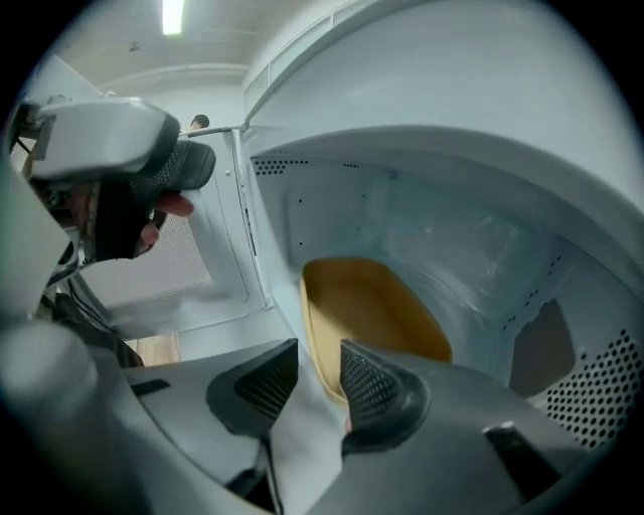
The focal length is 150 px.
camera range to the microwave seen at <433, 216>: 9.2 inches.
3D distance between the surface at <220, 239> and the microwave seen at <433, 216>: 13.0 inches.
the surface at <225, 159> depth from viewpoint: 4.3 inches.
